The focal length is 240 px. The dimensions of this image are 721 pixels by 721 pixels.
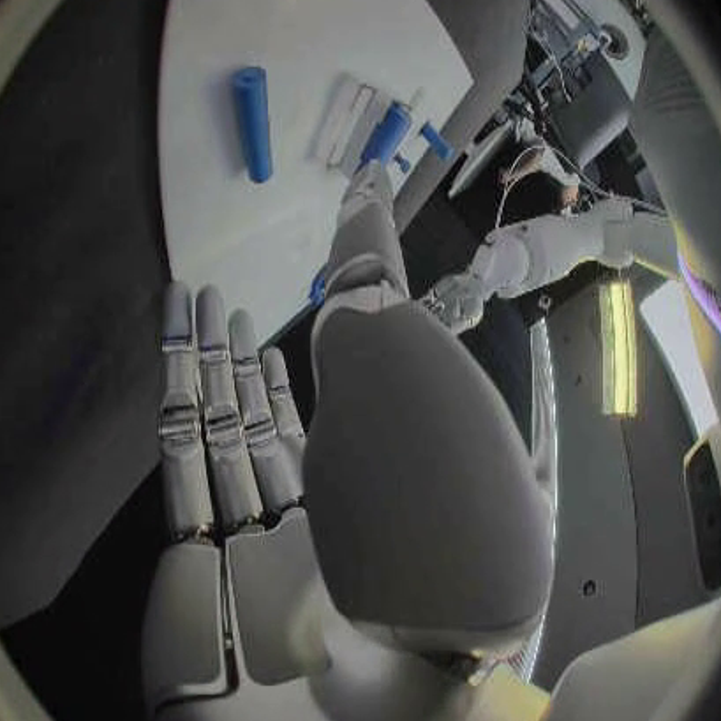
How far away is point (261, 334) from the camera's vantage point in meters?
0.333

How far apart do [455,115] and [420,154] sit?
93mm

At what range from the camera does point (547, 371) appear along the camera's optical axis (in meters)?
2.290

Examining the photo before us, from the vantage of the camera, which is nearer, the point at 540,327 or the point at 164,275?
the point at 164,275

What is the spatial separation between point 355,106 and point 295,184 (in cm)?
6.4

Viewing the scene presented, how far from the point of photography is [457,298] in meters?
0.426

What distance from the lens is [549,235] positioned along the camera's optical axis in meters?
0.337

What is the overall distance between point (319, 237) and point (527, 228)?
0.378 meters

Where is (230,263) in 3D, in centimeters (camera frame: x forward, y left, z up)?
(16.0, 9.9, 6.1)

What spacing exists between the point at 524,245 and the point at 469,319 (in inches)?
6.04

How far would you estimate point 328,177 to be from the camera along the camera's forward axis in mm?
184

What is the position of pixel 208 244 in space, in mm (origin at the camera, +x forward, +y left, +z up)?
(126, 96, 61)

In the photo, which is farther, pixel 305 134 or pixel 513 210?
pixel 513 210

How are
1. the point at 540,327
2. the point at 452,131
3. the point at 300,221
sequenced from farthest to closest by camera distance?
1. the point at 540,327
2. the point at 452,131
3. the point at 300,221

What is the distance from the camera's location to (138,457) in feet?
0.695

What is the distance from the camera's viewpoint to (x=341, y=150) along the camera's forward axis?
147mm

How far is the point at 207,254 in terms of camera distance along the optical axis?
13.1cm

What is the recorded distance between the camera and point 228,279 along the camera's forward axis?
0.172 m

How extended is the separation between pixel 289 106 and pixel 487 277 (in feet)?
1.279

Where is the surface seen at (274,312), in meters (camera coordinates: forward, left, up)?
(0.314, 0.120, 0.054)

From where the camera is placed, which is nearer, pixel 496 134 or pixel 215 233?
pixel 215 233

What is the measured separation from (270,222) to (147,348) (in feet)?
0.405

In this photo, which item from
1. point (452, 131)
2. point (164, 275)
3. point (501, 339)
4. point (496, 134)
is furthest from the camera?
point (501, 339)
